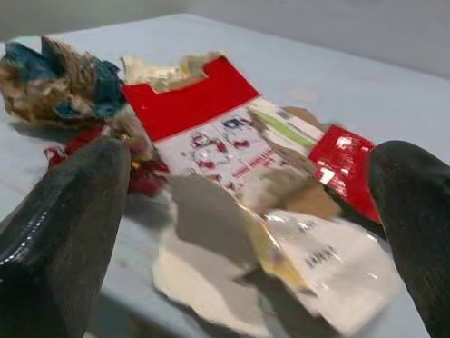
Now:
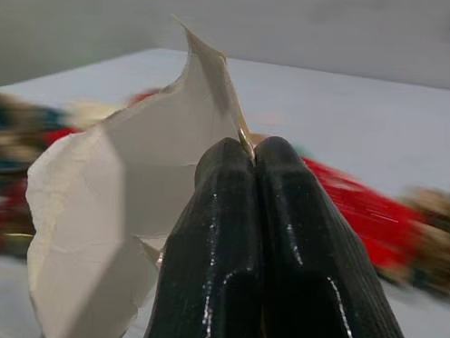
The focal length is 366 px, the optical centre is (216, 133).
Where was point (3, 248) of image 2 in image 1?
hidden
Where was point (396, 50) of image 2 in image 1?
[427, 41]
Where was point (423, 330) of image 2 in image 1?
out of view
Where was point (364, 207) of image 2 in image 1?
hidden
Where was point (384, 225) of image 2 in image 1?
hidden
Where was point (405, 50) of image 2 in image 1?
[435, 42]
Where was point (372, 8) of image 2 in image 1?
out of view
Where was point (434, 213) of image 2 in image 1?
out of view
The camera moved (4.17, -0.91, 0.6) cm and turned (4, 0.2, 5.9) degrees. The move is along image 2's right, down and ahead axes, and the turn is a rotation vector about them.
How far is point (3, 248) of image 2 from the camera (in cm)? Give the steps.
In image 1: hidden, so can't triangulate
Depth ≈ 22.8 cm
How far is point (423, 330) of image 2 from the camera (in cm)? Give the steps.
In image 1: out of view, so can't triangulate
Depth ≈ 20.5 cm
